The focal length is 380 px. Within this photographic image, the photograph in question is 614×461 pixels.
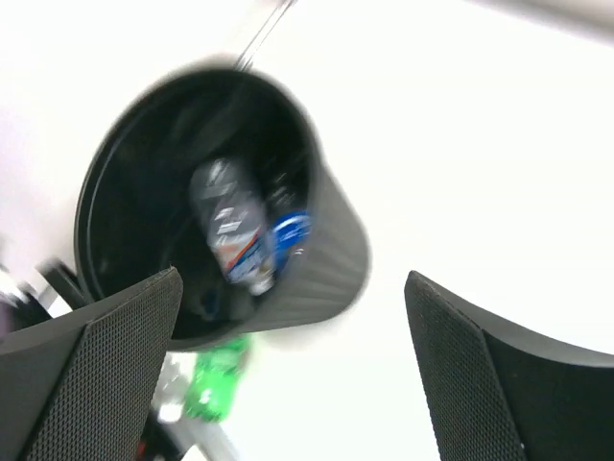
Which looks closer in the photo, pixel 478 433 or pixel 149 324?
pixel 478 433

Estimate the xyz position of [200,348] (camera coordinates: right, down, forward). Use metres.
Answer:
(-0.074, 0.078, 0.262)

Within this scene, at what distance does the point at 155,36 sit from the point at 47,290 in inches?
20.03

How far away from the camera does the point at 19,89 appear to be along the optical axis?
50.7 centimetres

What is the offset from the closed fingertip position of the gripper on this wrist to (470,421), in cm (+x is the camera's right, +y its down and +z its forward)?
(4.7, 2.9, -5.7)

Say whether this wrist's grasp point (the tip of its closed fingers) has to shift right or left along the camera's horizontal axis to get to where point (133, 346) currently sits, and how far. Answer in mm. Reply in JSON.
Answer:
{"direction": "left", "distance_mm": 45}

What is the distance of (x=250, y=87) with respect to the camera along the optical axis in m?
0.314

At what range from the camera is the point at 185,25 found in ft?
2.040

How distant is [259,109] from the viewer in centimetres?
35.0

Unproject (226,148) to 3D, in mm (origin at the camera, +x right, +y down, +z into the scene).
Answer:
(-87, -95, 408)

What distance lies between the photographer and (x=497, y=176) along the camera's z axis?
0.461 meters

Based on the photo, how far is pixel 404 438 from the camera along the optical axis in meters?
0.433

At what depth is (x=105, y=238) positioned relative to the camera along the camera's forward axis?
349 millimetres

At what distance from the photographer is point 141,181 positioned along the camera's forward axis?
1.228ft

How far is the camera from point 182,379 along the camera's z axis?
0.528m

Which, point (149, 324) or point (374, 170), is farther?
point (374, 170)

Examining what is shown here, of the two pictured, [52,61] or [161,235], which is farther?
[52,61]

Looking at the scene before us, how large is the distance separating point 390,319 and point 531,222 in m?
0.201

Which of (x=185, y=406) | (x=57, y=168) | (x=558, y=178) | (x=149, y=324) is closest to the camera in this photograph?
(x=149, y=324)

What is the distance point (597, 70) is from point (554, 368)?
536mm

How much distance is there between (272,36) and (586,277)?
1.960ft

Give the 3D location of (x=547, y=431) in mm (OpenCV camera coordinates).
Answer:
(42, 34, 65)

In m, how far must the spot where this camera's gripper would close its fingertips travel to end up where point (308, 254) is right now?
0.104

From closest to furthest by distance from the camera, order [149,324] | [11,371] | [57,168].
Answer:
[11,371]
[149,324]
[57,168]

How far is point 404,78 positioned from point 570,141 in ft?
0.756

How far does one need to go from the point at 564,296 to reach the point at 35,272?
32.53 inches

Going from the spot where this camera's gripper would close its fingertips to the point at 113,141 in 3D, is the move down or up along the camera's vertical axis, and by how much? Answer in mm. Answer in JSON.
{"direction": "up", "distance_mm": 104}
